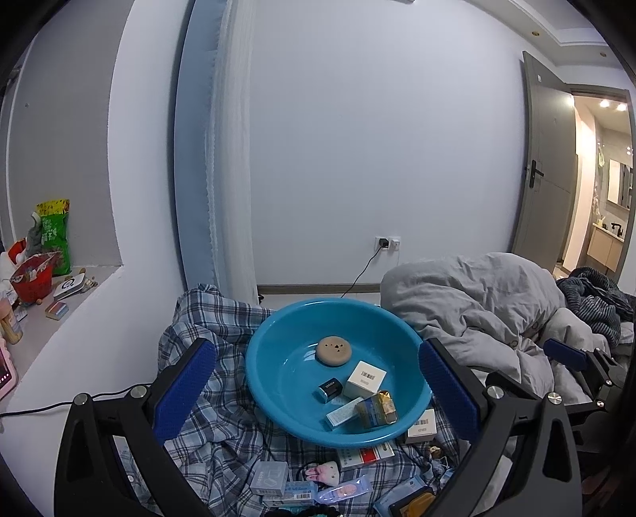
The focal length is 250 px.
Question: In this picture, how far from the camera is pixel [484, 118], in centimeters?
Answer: 115.8 cm

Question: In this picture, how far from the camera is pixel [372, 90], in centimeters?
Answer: 110.0 cm

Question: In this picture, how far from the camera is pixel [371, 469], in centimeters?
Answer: 29.5 cm

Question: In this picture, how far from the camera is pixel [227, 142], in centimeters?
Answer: 67.9 cm

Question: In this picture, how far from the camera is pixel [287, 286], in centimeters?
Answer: 160.8 cm

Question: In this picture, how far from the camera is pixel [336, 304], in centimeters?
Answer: 56.3 cm

